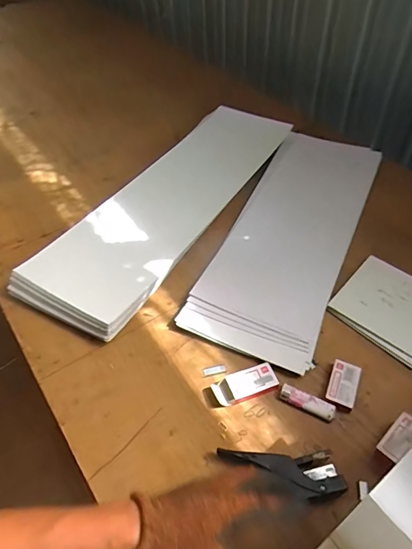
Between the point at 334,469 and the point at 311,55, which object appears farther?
the point at 311,55

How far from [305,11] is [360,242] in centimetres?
73.7

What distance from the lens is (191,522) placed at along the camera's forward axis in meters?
0.340

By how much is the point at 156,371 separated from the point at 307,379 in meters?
0.223

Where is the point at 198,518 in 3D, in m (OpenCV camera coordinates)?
(-0.007, 0.210, 0.342)

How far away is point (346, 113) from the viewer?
3.815 ft

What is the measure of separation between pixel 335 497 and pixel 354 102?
1.048 meters

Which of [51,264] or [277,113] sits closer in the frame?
[51,264]

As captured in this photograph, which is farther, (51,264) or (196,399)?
(51,264)

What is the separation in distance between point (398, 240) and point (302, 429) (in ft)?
1.480

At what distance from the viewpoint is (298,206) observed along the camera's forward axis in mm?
861

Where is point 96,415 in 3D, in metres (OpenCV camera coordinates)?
(-0.151, 0.195, 0.546)

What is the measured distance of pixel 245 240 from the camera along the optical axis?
772mm

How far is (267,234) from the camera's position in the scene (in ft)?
2.588

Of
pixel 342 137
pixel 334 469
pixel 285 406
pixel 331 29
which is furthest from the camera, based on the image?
pixel 342 137

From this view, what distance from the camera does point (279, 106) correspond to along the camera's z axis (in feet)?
4.226

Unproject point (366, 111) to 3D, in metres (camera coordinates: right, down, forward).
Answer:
(0.459, -0.465, 1.134)

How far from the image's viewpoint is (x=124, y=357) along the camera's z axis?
607mm

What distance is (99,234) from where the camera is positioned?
751 millimetres

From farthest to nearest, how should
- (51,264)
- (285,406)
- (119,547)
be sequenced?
(51,264) → (285,406) → (119,547)

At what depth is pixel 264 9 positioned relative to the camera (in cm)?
116.1

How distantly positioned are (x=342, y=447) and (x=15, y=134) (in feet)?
3.924

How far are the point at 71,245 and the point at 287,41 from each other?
906 mm
